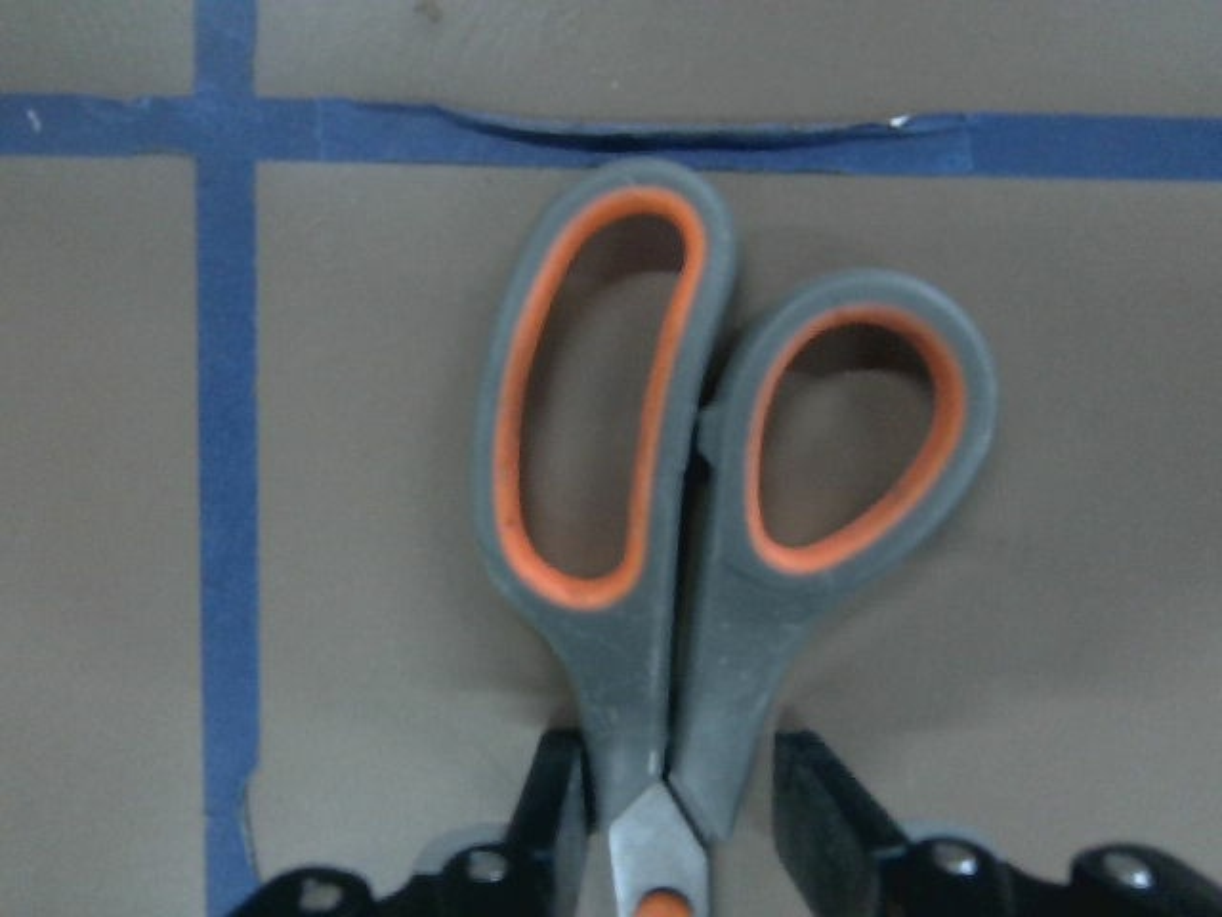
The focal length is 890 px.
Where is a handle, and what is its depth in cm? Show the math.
Location: (604, 621)
Edge pixels: (475, 467), (681, 497)
Size in pixels = √((681 - 475)² + (497 - 467)²) = 208 px
Real size ≈ 3.3 cm
Depth = focal length × real size / size in pixels = 890 × 3.3 / 208 = 14.1 cm
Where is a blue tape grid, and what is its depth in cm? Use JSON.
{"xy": [231, 128], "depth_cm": 14.2}
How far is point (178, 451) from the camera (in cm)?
14.8
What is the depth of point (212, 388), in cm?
14.6
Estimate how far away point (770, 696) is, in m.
0.144
